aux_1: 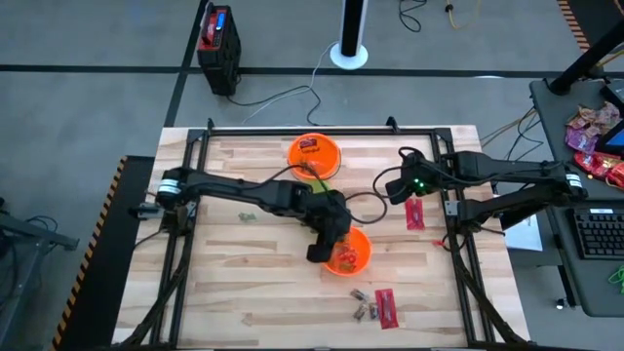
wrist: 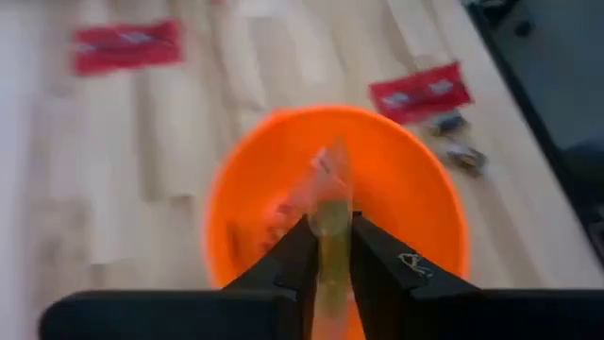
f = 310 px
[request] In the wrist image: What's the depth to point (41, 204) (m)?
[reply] 0.27
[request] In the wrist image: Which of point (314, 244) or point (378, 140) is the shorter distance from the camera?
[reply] point (314, 244)
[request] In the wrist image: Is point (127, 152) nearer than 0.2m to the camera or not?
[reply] no
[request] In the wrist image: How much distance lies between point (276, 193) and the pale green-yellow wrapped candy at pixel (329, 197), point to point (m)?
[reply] 0.15
